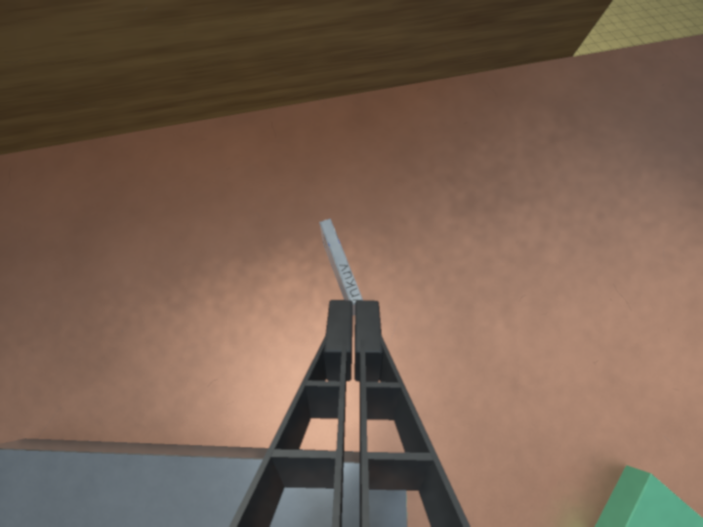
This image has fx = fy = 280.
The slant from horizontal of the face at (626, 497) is 90 deg.
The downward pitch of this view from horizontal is 69 deg.
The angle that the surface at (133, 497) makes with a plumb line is 90 deg.
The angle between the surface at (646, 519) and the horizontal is 0 deg.
